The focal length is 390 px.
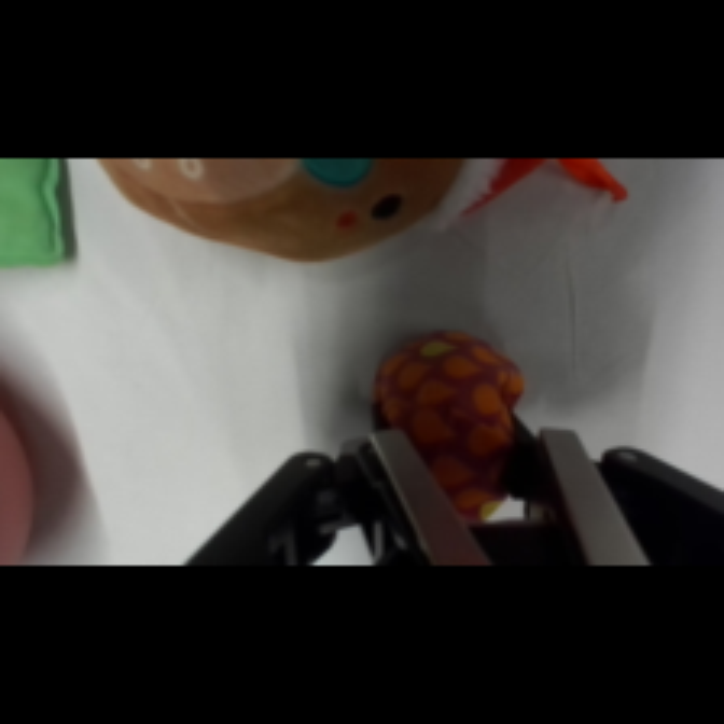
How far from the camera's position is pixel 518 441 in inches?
4.59

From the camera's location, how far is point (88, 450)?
18.6cm

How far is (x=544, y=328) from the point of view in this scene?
15.4 cm

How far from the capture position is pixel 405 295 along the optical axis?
0.15 meters

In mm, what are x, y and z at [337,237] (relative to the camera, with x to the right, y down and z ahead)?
(-7, -34, 101)

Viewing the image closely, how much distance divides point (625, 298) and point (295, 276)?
0.13m

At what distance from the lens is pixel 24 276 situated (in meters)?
0.16

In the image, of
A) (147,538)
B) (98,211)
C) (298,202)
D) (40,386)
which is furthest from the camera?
(147,538)

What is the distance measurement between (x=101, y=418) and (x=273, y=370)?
8.6cm

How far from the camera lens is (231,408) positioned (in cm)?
17.4

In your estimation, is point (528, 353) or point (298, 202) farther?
point (528, 353)

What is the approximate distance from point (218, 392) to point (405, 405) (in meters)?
0.09

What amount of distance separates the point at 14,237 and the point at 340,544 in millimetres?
185

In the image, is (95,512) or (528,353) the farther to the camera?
(95,512)

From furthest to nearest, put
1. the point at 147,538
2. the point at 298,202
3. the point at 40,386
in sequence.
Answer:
the point at 147,538, the point at 40,386, the point at 298,202

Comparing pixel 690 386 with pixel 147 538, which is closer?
pixel 690 386

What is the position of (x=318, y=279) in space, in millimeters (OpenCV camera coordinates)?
(-18, -35, 154)

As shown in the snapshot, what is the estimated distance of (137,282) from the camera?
0.523 feet

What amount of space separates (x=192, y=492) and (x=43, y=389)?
81 mm

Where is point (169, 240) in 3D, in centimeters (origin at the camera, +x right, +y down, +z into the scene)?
(-7.6, -5.0, 15.4)

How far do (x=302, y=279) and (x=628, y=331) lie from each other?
129 millimetres

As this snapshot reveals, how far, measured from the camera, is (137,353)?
0.554ft

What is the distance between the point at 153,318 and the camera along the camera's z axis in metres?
0.16
